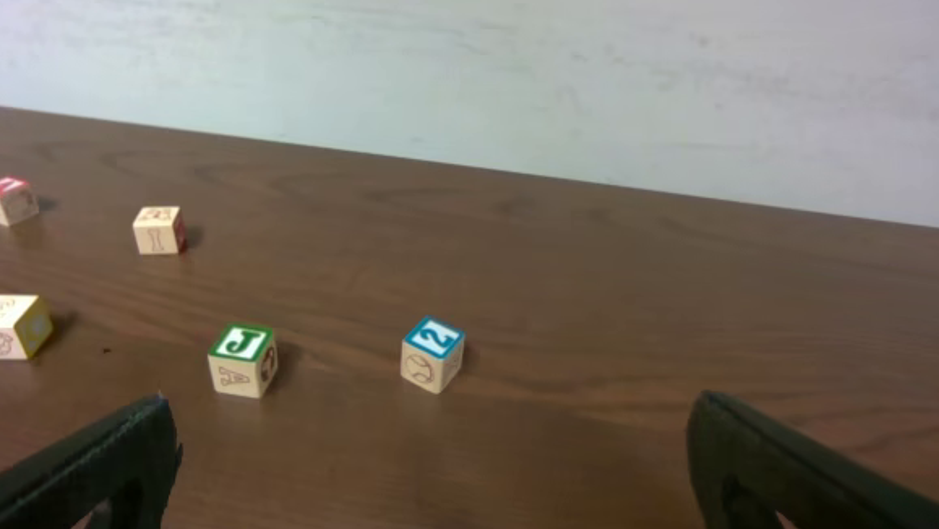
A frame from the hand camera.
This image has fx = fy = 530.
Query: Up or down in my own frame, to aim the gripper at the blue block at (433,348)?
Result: To aim directly at the blue block at (433,348), the end effector must shift, in its own frame, down.
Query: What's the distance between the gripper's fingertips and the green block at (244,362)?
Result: I estimate 23.4 cm.
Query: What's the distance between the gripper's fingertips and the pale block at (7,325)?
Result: I estimate 33.2 cm.
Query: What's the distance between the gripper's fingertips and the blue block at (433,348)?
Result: I estimate 22.9 cm.
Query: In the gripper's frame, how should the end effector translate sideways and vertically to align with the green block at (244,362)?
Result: The gripper should go 10.4 cm to the left and 11.8 cm down.
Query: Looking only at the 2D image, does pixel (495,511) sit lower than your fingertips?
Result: Yes.
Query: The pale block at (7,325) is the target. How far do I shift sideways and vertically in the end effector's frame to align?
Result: The in-plane displacement from the gripper axis to the pale block at (7,325) amounts to 25.1 cm to the left and 10.5 cm down.
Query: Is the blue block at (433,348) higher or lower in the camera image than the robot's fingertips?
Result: In the camera image, the blue block at (433,348) appears higher than the robot's fingertips.
